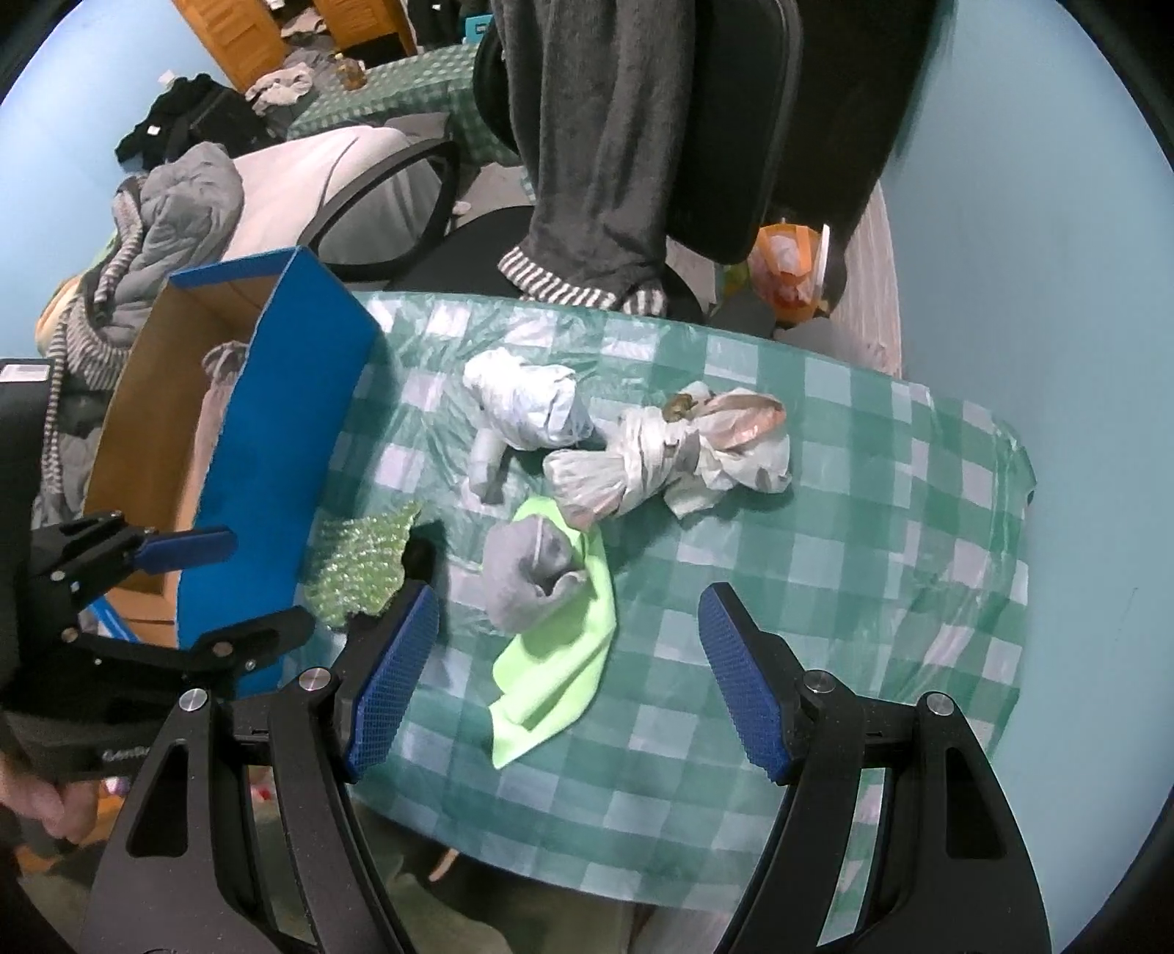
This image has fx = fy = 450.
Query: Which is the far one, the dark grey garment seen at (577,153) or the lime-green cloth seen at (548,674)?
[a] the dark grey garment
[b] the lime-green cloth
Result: [a] the dark grey garment
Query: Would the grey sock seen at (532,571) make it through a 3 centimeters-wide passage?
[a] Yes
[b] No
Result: [b] No
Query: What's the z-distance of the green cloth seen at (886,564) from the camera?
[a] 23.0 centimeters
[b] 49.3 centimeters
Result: [a] 23.0 centimeters
